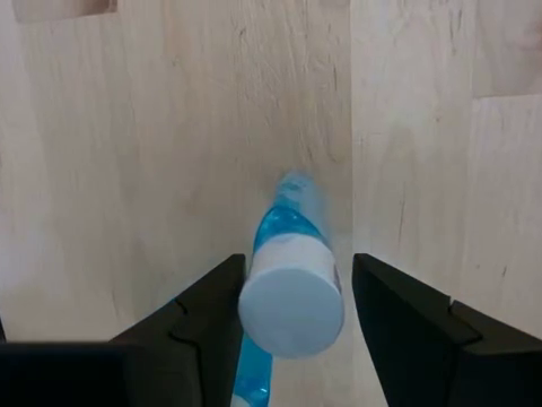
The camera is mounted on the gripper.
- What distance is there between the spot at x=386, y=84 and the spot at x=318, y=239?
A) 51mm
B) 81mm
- B
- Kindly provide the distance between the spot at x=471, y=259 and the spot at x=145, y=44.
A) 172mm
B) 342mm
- A
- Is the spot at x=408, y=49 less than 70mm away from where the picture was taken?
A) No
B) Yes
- A
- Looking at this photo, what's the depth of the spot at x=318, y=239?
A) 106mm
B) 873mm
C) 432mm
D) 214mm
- A
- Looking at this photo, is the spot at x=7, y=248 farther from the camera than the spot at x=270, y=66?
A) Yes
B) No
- A
